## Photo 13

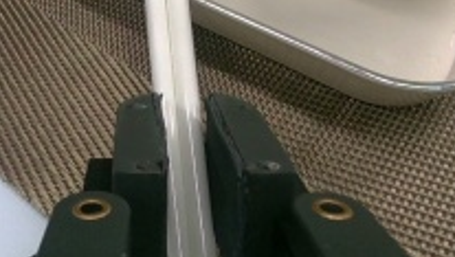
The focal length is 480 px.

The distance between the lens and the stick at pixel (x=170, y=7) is 4.4 in.
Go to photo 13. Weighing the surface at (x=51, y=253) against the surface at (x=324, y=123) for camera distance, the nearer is the surface at (x=51, y=253).
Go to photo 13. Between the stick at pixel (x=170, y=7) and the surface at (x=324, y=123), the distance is 2.2 in.
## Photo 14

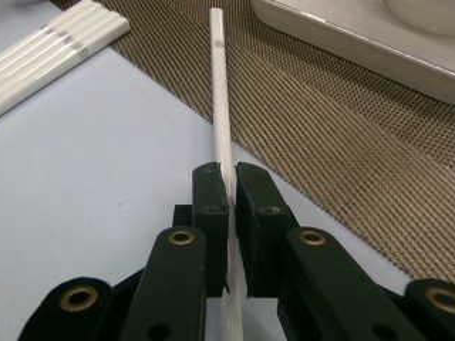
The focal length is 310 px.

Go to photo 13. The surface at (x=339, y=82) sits 5.5 in from the camera.
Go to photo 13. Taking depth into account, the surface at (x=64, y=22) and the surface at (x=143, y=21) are 1.0 in apart.
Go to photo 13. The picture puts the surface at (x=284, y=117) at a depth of 5.5 in.
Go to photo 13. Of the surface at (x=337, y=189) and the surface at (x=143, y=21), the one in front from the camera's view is the surface at (x=337, y=189).
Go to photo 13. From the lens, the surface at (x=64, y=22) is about 5.9 in away.
